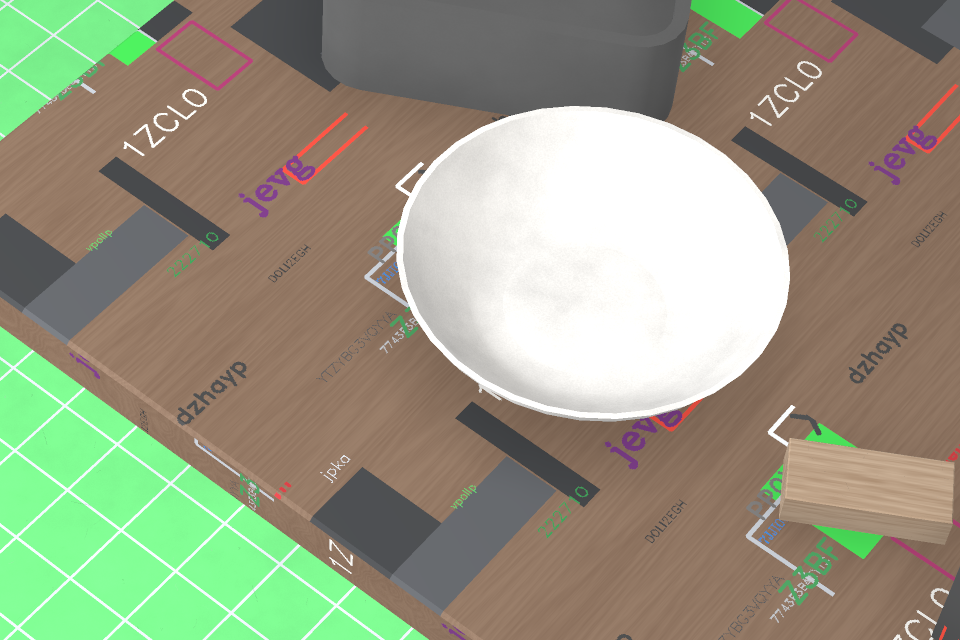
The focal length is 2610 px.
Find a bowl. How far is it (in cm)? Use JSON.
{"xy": [593, 263], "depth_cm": 125.9}
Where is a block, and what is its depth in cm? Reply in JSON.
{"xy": [867, 491], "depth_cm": 117.3}
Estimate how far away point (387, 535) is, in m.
1.17
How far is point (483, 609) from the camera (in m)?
1.15
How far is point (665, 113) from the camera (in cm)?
131.6
